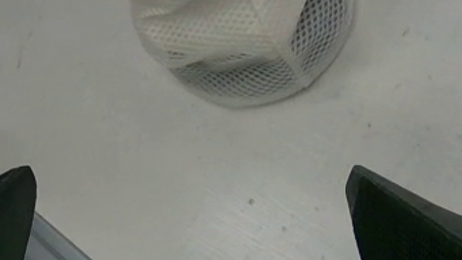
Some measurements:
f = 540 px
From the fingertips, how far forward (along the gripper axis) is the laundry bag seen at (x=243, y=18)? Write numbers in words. Sixteen centimetres.
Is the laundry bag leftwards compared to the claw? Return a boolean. False
